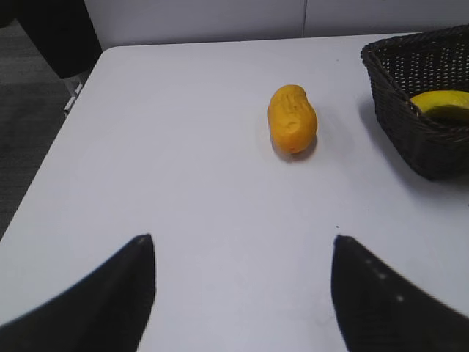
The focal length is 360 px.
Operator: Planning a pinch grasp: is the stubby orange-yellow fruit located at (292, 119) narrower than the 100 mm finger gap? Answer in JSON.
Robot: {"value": true}
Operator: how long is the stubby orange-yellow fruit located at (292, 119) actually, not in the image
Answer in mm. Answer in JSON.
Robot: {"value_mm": 102}
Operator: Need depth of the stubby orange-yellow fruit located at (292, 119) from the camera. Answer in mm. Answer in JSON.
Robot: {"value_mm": 450}
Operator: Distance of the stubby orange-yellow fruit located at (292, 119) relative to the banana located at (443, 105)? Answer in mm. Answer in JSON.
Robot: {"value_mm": 188}
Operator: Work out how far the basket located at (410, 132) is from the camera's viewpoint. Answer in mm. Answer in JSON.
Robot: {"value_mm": 396}
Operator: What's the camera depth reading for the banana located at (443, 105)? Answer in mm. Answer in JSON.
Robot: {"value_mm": 452}
